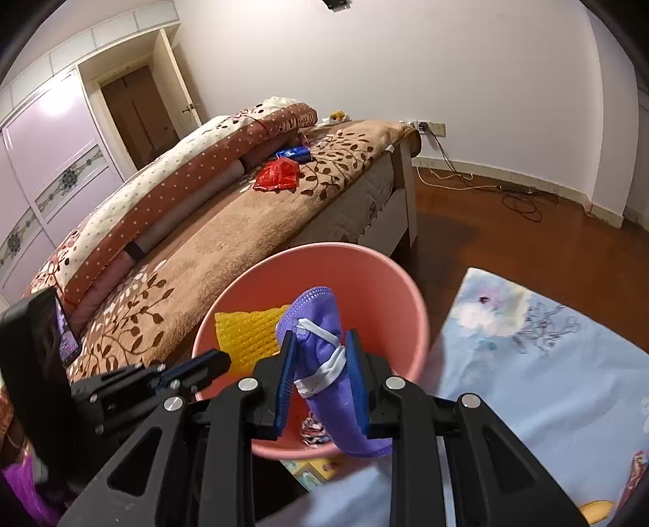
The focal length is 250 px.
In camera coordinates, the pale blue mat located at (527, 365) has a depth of 0.151 m.
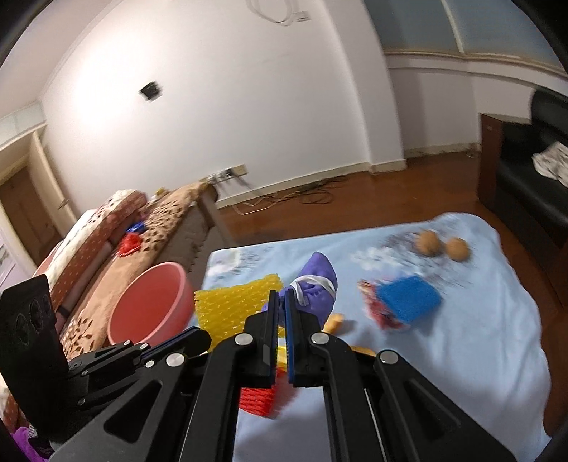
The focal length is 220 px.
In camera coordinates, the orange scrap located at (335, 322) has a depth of 0.237 m.
